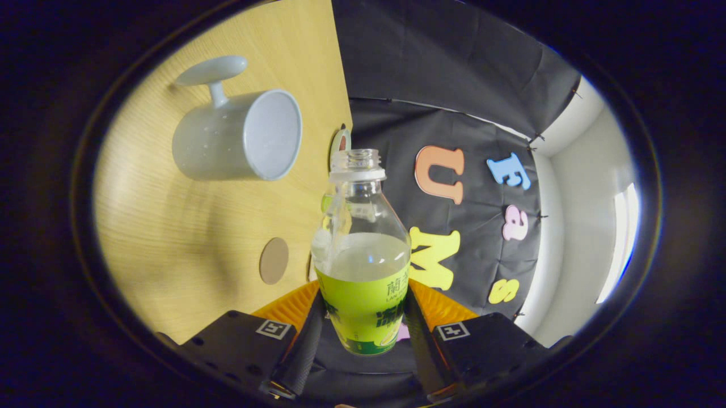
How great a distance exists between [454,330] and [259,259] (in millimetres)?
323

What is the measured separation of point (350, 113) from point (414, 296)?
92.8 cm

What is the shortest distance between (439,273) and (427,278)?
0.215 feet

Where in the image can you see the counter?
(186, 237)

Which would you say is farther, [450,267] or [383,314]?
[450,267]

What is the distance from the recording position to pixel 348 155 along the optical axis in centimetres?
10.3

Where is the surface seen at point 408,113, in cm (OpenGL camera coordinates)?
(21.9, 59.3, -86.1)

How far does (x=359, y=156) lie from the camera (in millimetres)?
102

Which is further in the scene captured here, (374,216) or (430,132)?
(430,132)

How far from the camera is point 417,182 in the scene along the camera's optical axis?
0.824 meters

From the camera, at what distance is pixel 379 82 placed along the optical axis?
739 millimetres

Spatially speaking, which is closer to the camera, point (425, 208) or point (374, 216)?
point (374, 216)

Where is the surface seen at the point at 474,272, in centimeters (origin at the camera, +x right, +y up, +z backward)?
(55.1, -38.5, -77.4)

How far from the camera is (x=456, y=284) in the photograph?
0.761 m

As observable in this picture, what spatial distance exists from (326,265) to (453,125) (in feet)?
3.570

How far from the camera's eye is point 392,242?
0.103 metres

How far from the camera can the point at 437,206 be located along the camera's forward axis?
818mm

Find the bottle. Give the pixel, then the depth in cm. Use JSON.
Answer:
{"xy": [363, 255], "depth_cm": 9.7}

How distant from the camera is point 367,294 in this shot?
96 millimetres
